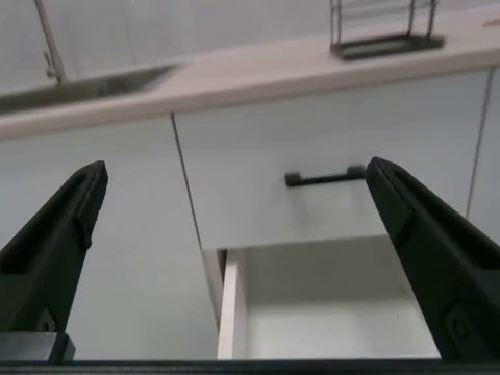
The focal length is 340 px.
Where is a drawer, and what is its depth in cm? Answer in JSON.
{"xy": [406, 123], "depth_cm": 42.3}
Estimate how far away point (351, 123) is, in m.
0.429
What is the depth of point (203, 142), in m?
0.454
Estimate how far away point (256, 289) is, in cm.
66.3
